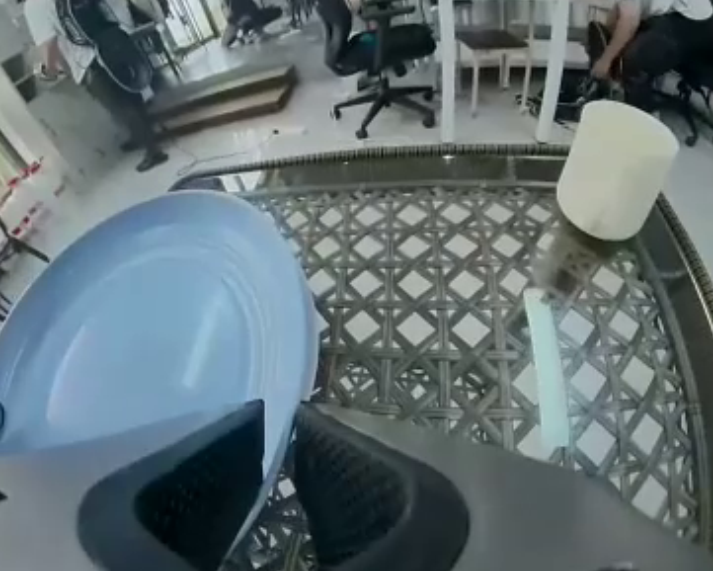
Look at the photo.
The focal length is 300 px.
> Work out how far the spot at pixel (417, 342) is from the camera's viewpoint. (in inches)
8.9 inches
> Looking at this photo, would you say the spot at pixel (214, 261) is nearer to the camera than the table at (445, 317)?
yes
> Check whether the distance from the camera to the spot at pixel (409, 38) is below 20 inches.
no
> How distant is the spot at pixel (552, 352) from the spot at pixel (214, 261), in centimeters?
23.9 centimeters
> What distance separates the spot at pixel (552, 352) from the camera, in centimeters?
20.7 centimeters
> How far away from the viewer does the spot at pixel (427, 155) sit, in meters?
0.333 meters
